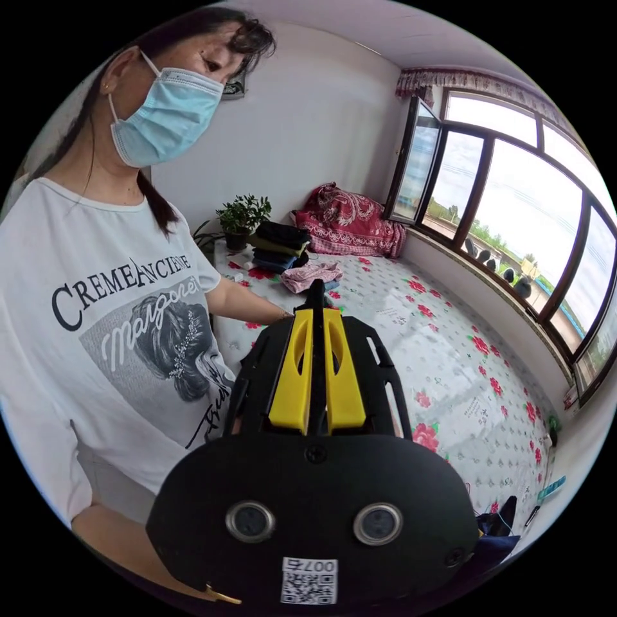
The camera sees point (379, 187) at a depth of 2.0 meters.
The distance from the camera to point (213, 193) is 1.4 meters.
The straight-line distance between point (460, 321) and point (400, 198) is 1.5 meters.
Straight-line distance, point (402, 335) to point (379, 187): 2.1 meters.
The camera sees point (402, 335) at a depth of 1.1 meters.
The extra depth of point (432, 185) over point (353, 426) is 1.6 meters.
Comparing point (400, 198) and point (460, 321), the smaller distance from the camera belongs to point (460, 321).
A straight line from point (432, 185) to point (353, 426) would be 2.8 meters long.
